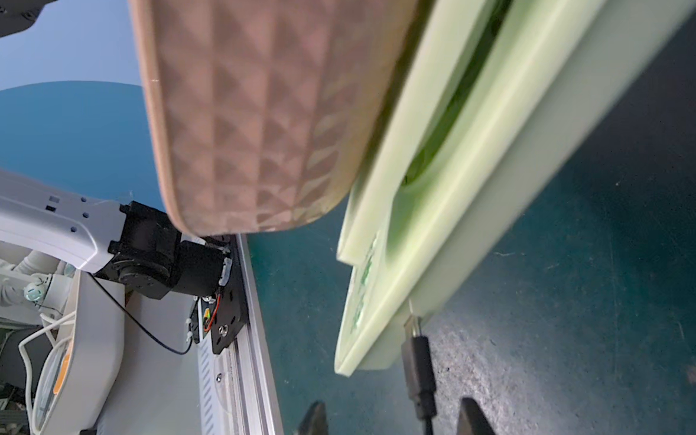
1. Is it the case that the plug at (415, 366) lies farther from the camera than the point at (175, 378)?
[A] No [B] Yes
A
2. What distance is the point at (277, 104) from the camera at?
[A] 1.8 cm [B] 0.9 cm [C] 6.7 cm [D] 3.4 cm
C
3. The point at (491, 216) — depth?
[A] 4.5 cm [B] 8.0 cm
B
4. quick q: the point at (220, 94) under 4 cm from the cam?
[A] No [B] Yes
A
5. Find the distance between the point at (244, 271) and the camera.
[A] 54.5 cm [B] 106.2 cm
A
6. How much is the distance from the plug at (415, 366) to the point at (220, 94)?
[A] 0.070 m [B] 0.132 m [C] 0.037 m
A
